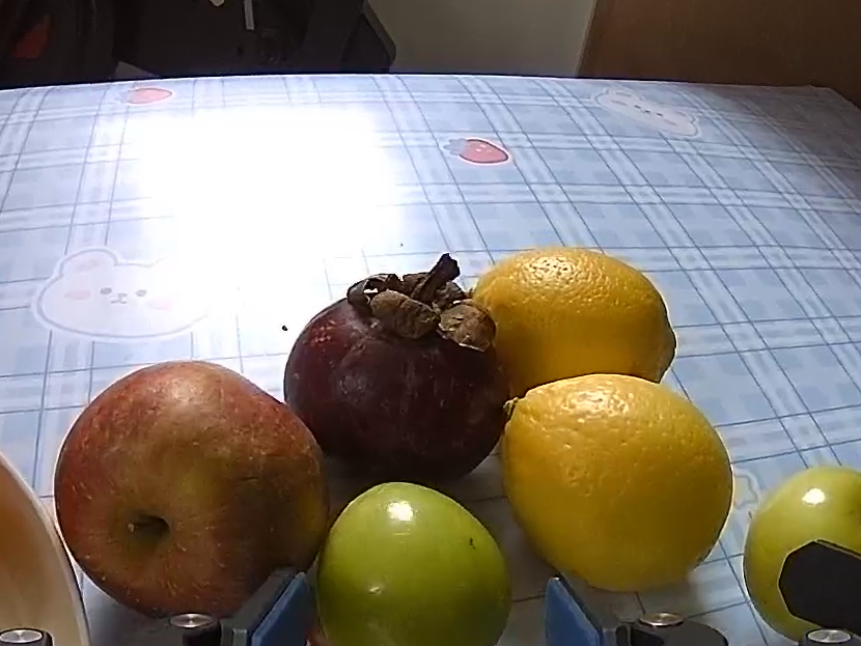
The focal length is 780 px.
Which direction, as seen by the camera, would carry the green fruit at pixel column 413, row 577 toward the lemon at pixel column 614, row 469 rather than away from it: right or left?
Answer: right
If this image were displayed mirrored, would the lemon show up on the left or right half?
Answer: left
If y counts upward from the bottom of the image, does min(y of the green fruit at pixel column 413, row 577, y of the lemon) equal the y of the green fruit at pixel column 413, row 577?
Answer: yes
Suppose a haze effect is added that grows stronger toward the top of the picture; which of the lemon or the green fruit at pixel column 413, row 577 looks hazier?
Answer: the lemon
